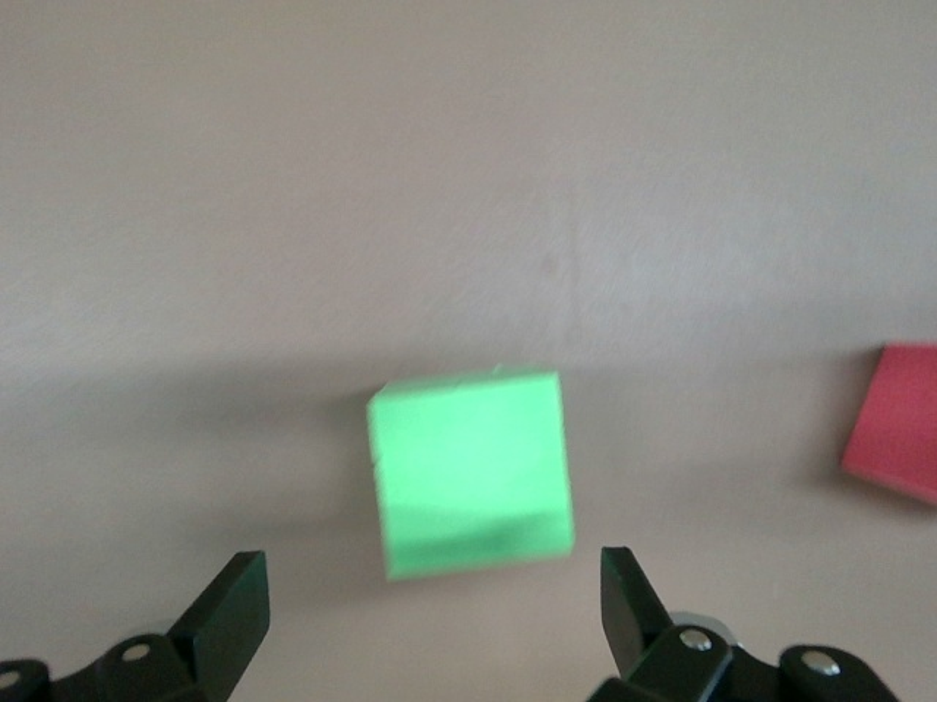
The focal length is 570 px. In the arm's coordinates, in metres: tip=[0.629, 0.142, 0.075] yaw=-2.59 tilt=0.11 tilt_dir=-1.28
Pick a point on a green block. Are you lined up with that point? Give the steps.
Green block: pixel (469, 467)
Going straight down, the gripper lands at: (436, 535)
Offset right in the image ≈ 0.011 m
Offset up in the image ≈ 0.023 m
Image right, in the arm's axes = (cos(yaw), sin(yaw)) = (cos(-2.59), sin(-2.59)) = (-0.852, -0.524)
Image up, in the arm's axes = (-sin(yaw), cos(yaw)) = (0.524, -0.852)
Move = offset right × image right + offset up × image up = 0.011 × (-0.852, -0.524) + 0.023 × (0.524, -0.852) = (0.003, -0.025) m
Target = tip + move = (0.629, 0.142) + (0.003, -0.025) = (0.632, 0.117) m
Length of the move = √(0.003² + (-0.025)²) = 0.025 m
Lined up (within 0.02 m)? 0.025 ≥ 0.02, so no
